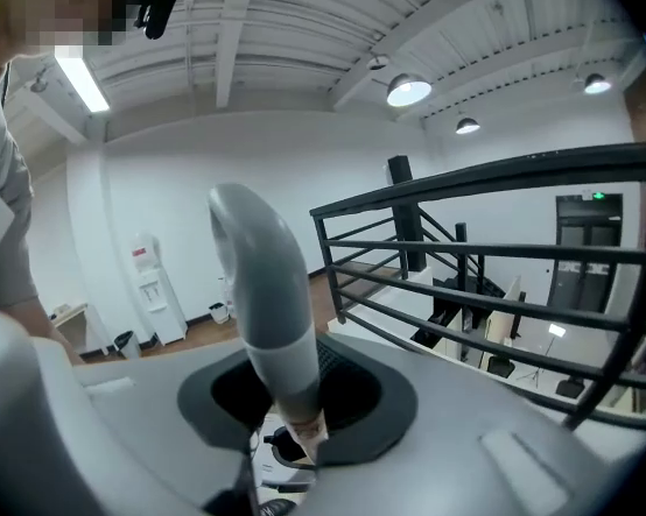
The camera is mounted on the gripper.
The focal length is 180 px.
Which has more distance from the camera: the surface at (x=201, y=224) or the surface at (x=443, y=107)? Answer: The more distant is the surface at (x=443, y=107).
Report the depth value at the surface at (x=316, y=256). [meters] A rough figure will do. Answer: Its depth is about 2.8 metres.
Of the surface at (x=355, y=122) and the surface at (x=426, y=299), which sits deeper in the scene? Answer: Farther: the surface at (x=355, y=122)
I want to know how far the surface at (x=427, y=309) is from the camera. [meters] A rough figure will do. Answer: I'd say 1.9 metres.
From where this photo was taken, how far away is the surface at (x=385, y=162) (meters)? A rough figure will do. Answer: The depth is 3.4 metres.
